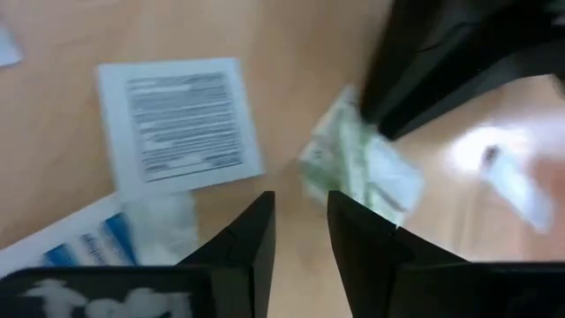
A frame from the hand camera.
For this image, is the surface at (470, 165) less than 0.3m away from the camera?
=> yes
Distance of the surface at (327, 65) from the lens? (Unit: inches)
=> approx. 5.2in
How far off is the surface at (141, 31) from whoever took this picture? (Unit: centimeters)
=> approx. 10.4cm
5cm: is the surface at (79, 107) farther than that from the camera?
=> yes
